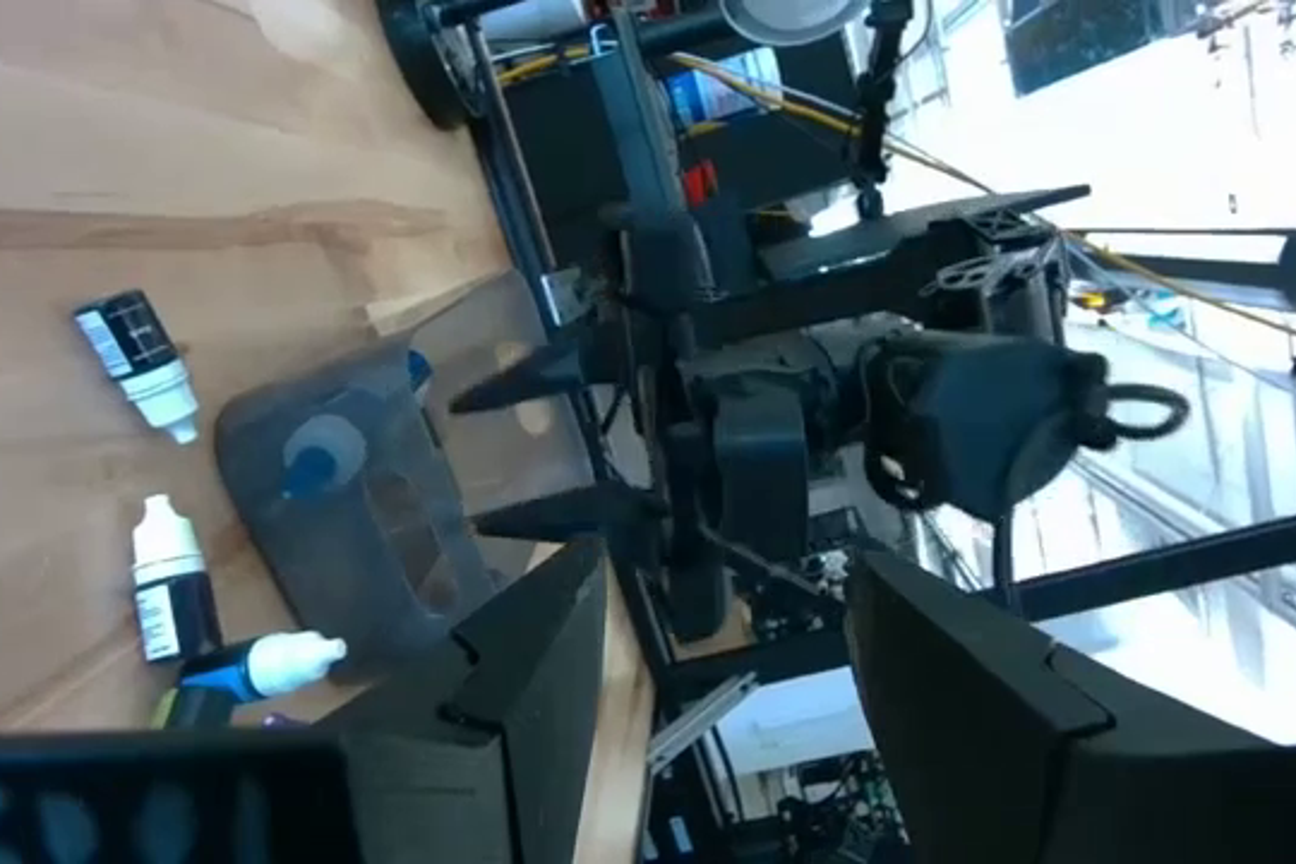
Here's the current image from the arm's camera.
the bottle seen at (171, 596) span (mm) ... 41
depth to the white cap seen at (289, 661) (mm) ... 190
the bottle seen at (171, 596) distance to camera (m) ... 0.184
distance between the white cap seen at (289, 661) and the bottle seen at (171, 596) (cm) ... 3.1
